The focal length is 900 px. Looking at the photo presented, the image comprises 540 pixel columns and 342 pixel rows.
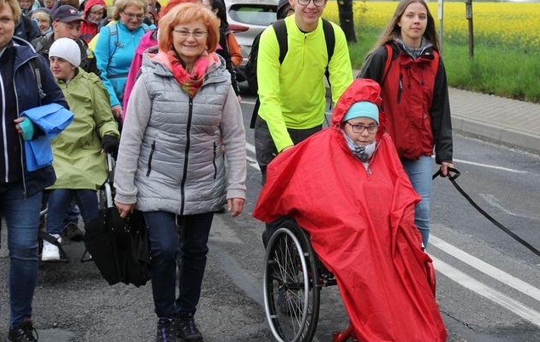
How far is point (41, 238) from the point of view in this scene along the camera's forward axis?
21.0ft

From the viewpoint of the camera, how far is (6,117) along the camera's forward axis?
14.7 ft

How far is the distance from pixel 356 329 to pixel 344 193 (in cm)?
68

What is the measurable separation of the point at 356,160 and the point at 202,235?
941mm

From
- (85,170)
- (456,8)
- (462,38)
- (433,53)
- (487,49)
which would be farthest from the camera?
(456,8)

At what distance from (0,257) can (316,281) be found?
3106mm

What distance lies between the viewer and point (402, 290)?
4118 mm

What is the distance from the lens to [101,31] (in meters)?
7.37

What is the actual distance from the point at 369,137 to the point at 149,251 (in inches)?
50.9

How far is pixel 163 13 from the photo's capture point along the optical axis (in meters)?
5.96

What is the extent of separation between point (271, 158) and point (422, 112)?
951 millimetres

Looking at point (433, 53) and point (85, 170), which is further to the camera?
point (85, 170)

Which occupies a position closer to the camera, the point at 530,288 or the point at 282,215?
the point at 282,215

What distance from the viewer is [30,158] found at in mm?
4578

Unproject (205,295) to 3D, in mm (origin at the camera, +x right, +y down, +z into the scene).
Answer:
(-408, 794, 5741)

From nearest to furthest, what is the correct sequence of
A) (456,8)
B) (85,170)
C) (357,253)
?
(357,253), (85,170), (456,8)

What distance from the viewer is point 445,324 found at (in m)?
5.21

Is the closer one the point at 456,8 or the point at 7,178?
the point at 7,178

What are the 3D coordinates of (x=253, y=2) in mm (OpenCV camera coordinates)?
(-309, -3139, 16869)

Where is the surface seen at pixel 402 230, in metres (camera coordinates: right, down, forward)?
(0.62, 0.28, 4.25)

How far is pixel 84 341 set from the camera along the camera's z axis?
196 inches

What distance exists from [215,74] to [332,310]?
1662mm

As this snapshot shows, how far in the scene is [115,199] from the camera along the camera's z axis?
4631 mm
